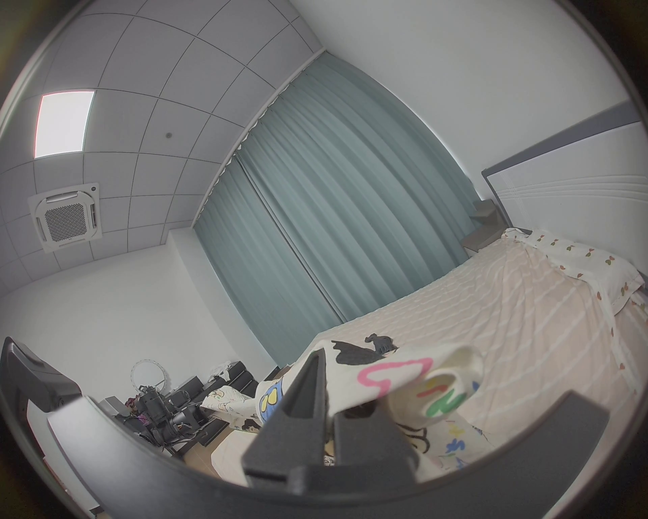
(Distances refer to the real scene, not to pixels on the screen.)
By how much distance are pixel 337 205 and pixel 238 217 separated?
137.5 cm

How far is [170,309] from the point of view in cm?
203.2

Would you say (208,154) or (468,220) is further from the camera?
(208,154)

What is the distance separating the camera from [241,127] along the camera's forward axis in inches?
67.31

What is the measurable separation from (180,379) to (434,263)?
131.06 inches

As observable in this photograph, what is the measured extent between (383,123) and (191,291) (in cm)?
327.8

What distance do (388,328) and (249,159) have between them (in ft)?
7.57

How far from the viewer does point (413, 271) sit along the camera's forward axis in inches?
56.82

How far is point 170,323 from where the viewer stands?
6.350ft

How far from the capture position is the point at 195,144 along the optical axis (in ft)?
4.85

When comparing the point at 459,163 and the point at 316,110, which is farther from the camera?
the point at 316,110

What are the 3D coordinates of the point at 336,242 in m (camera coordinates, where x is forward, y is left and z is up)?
(1.675, -0.129, 0.164)

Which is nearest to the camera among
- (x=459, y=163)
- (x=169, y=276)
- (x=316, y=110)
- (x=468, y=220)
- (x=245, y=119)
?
(x=459, y=163)

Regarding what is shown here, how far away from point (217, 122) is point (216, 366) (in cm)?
319.5

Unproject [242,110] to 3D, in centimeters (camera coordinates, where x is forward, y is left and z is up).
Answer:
(149.0, 92.9, 169.9)

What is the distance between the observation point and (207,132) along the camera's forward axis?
1458 millimetres

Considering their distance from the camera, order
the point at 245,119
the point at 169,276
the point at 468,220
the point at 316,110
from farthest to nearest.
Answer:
1. the point at 169,276
2. the point at 245,119
3. the point at 316,110
4. the point at 468,220

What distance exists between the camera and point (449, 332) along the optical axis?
2.042 ft

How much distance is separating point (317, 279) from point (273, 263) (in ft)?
1.94

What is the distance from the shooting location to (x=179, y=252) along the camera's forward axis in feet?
7.52

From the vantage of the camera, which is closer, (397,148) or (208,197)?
(397,148)

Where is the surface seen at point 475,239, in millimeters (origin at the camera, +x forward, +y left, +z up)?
(1130, -1233, 165)

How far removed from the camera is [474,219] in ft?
3.94
